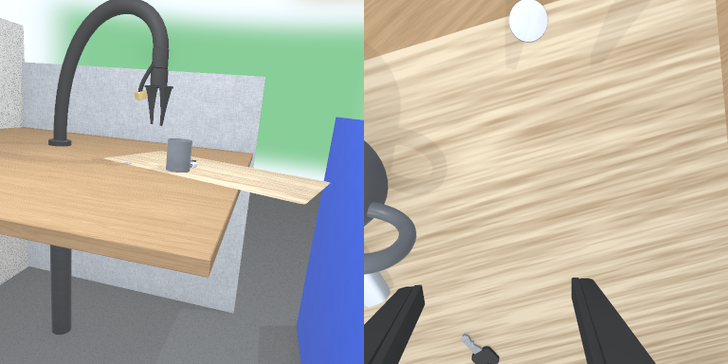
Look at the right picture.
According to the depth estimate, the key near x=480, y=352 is 253 mm from the camera.
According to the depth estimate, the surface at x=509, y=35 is 187 mm from the camera.
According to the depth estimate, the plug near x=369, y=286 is 215 mm from the camera.
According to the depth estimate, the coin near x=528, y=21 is 184 mm from the camera.
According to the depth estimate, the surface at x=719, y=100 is 209 mm from the camera.
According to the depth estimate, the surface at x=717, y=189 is 228 mm from the camera.
